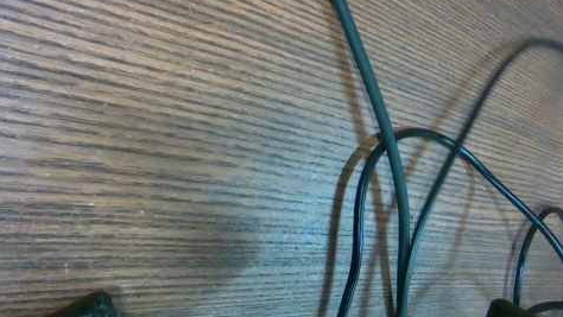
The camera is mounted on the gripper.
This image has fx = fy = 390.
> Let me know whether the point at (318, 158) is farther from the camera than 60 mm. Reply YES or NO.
YES
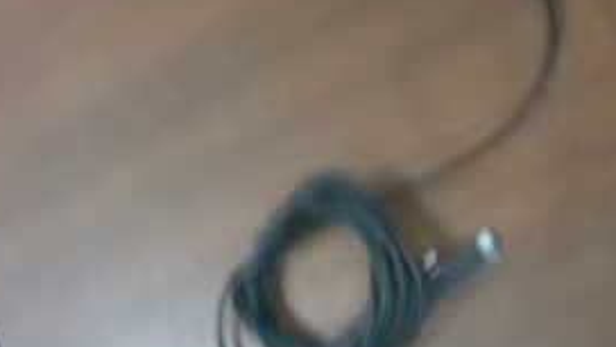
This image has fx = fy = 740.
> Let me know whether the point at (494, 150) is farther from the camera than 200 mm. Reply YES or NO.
YES
